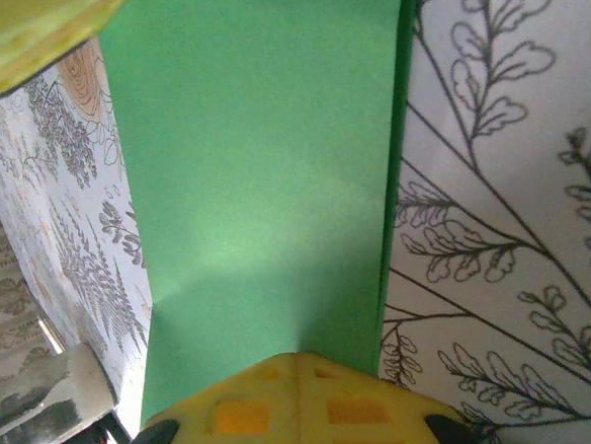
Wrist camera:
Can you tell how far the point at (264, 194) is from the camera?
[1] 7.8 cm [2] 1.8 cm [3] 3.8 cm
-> 1
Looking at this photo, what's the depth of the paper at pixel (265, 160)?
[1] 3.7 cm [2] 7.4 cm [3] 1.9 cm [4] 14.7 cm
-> 2
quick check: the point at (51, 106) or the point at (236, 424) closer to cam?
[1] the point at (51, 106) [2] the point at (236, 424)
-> 2
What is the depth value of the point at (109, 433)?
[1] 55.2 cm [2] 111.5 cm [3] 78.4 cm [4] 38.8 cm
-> 4
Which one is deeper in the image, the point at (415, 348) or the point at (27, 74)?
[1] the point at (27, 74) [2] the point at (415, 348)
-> 1
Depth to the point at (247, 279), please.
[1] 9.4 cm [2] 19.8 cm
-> 1
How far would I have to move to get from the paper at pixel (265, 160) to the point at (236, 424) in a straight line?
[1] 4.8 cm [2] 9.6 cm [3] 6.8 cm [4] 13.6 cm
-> 1
